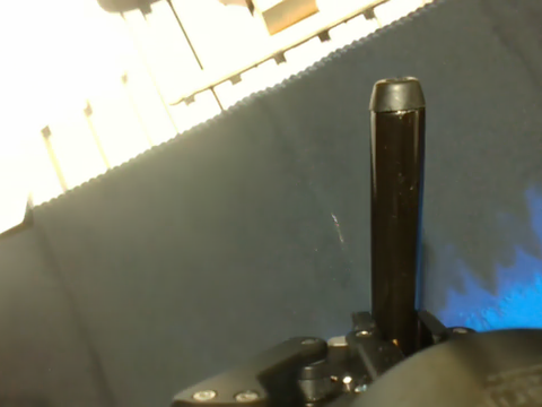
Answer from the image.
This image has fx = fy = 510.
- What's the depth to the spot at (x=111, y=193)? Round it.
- The depth is 0.47 meters.
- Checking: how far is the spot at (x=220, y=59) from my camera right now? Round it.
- Roughly 0.48 meters from the viewpoint.
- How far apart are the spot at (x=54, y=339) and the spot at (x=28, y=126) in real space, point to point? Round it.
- roughly 0.20 meters
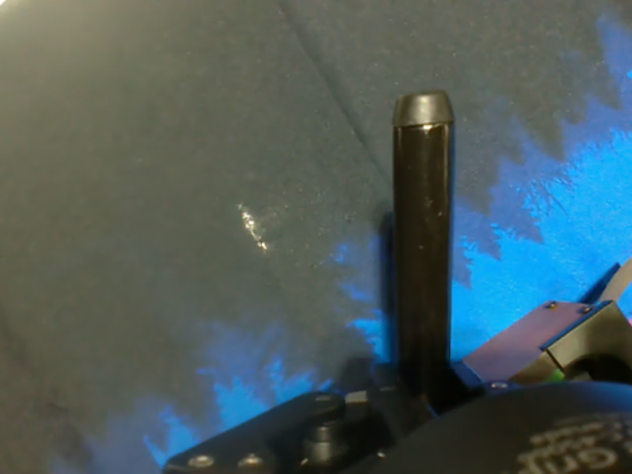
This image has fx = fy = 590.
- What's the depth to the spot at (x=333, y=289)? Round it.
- The depth is 0.34 meters.
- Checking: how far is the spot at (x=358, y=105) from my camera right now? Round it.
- Roughly 0.35 meters from the viewpoint.
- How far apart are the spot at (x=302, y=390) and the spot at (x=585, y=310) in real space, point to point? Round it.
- roughly 0.16 meters
